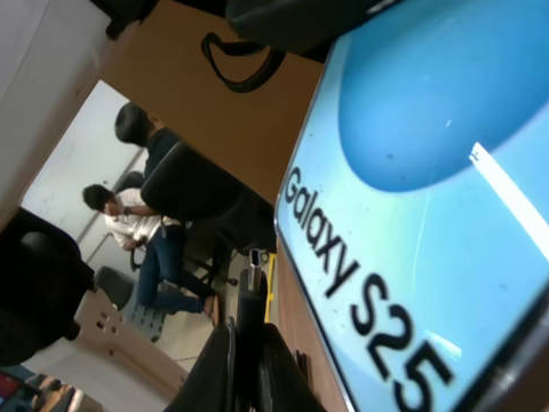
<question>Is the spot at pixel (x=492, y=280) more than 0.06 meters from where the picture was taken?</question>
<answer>no</answer>
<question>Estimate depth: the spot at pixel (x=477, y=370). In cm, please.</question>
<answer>approx. 3.3 centimeters</answer>
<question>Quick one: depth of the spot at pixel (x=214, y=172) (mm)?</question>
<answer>approx. 1309 millimeters</answer>
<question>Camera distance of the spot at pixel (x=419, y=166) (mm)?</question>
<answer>approx. 46 millimeters</answer>
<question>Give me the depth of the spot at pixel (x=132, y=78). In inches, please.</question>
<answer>approx. 27.4 inches</answer>
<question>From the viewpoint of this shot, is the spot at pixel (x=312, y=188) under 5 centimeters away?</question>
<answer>no</answer>
